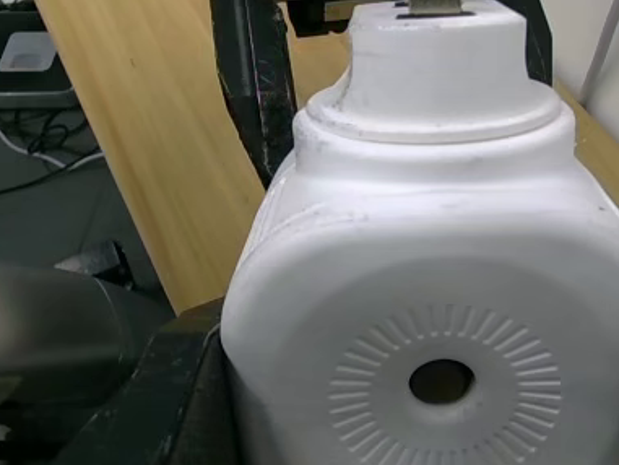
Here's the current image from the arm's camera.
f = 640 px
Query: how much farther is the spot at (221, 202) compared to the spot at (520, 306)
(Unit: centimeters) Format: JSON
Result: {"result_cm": 33.1}
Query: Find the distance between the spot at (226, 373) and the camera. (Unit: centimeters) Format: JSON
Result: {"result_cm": 8.3}
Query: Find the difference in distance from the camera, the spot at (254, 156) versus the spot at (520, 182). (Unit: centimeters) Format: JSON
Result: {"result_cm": 6.1}
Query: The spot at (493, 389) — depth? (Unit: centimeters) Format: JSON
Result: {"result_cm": 7.7}
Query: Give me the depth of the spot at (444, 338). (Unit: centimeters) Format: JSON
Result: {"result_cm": 7.4}
